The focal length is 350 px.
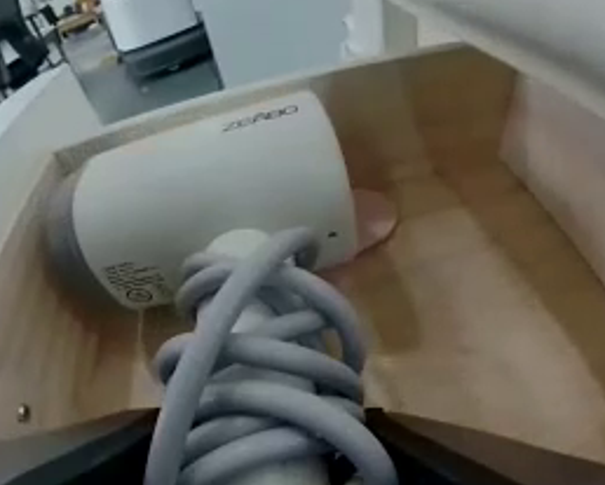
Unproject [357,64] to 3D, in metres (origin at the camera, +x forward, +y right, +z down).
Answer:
(0.157, 0.027, -0.084)

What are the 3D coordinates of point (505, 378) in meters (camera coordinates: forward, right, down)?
(0.129, 0.081, 0.054)

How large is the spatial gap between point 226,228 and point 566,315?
15.0 centimetres

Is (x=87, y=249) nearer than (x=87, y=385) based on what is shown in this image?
Yes

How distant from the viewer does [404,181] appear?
0.203m

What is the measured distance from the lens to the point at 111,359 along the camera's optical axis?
0.158 m

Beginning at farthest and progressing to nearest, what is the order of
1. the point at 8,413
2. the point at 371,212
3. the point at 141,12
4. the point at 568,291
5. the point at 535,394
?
the point at 141,12 > the point at 371,212 > the point at 568,291 > the point at 535,394 > the point at 8,413

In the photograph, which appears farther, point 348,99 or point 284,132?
point 348,99

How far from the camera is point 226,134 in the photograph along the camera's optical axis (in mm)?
111

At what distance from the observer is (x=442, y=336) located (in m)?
0.145

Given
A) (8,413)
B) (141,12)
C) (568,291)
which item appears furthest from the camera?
(141,12)

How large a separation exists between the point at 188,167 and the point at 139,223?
25 mm

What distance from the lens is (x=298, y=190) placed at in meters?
0.109

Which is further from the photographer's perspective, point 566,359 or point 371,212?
point 371,212

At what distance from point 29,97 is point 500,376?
268mm

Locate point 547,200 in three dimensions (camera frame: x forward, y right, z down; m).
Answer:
(0.174, 0.133, -0.022)

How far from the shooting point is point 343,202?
0.365ft

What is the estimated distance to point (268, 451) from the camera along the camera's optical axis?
67 mm

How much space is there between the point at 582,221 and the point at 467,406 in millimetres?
106

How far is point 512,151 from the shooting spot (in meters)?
0.191

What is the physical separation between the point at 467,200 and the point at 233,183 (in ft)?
0.461

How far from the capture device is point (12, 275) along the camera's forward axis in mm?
118

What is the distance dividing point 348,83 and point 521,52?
9.9cm
